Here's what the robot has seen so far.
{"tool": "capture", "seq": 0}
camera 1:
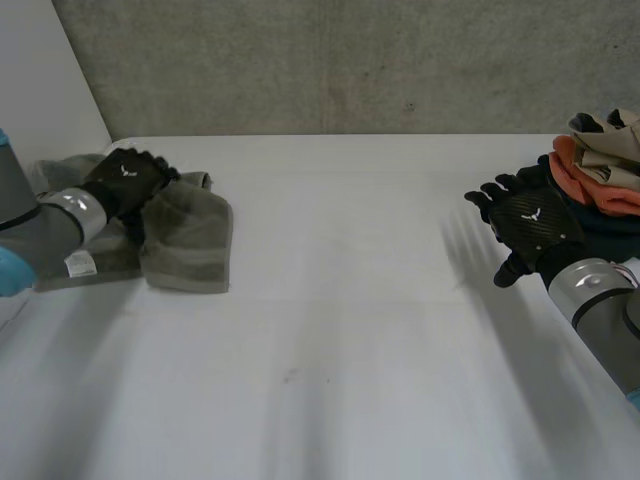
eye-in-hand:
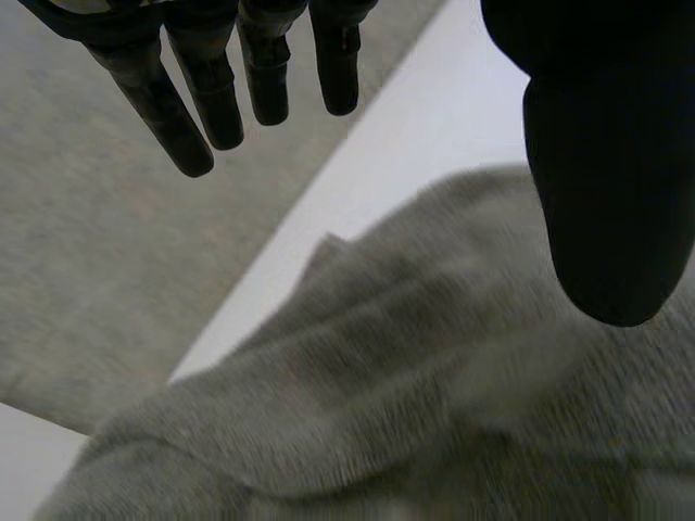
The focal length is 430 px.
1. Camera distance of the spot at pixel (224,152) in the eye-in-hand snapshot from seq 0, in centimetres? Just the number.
52.6
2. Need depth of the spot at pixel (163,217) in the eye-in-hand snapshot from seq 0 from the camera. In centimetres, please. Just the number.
50.3
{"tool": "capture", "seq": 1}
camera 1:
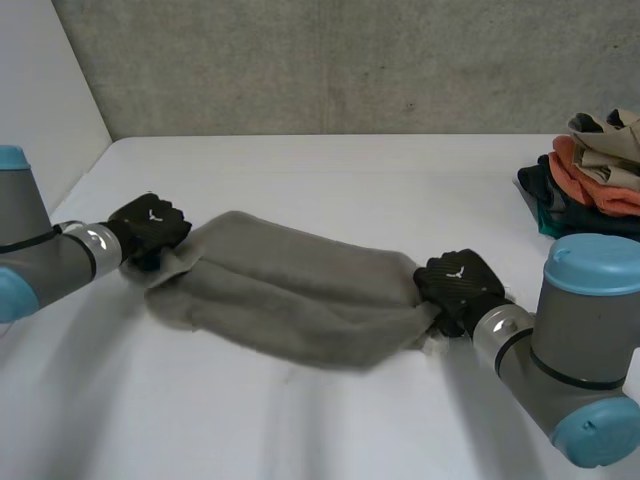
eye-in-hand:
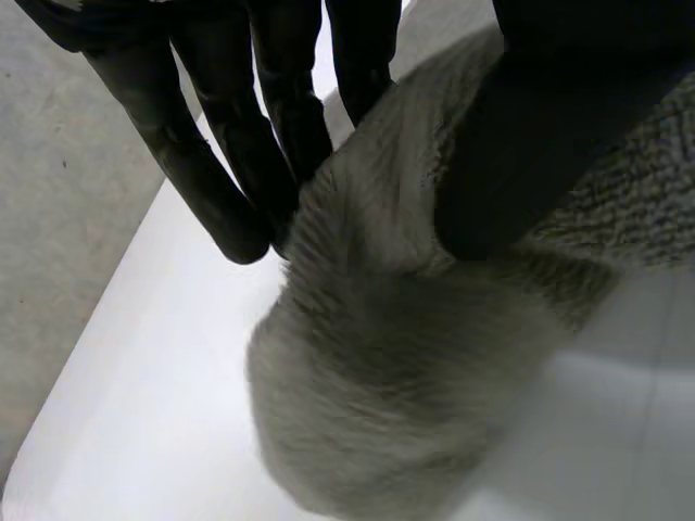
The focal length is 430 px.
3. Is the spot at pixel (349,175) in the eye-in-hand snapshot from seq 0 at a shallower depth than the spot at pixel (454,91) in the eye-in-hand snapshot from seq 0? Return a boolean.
False
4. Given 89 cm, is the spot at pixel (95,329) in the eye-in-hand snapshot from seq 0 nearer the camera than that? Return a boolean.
True
